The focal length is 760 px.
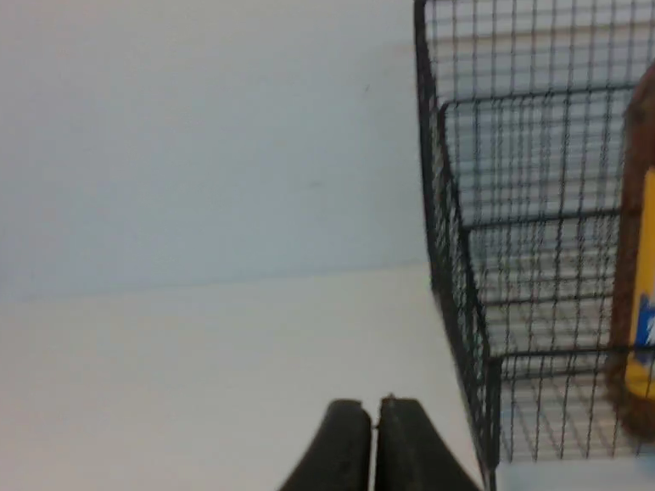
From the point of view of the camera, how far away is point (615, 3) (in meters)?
0.558

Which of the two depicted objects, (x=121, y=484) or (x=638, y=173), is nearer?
(x=638, y=173)

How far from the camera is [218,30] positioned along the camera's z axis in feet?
1.810

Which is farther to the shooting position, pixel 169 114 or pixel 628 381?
pixel 169 114

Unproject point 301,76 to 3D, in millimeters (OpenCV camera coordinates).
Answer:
(-19, -125, 572)

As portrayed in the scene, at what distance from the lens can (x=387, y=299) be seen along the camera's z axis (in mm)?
636

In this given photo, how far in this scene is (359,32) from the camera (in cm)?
55.8

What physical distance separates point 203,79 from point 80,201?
14.3 cm

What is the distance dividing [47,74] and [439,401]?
0.362 metres

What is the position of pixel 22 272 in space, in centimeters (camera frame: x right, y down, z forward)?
(-25.1, 2.3, 64.5)

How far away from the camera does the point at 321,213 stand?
0.630 meters

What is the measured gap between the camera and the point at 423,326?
0.598 m

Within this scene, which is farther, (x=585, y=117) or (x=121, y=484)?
(x=585, y=117)

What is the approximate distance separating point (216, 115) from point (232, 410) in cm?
21.9

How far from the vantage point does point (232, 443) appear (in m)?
0.501

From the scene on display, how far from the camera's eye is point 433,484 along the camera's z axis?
8.7 cm

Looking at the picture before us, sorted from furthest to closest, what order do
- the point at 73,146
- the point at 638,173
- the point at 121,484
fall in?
1. the point at 73,146
2. the point at 121,484
3. the point at 638,173

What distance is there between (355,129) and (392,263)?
128 millimetres

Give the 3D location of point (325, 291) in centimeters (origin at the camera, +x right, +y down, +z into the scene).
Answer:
(-0.2, 3.9, 65.7)

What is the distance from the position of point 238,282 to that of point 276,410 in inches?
6.48

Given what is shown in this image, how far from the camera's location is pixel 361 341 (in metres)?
0.589

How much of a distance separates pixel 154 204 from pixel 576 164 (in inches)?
13.36

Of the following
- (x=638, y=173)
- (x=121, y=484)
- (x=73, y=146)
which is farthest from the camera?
(x=73, y=146)
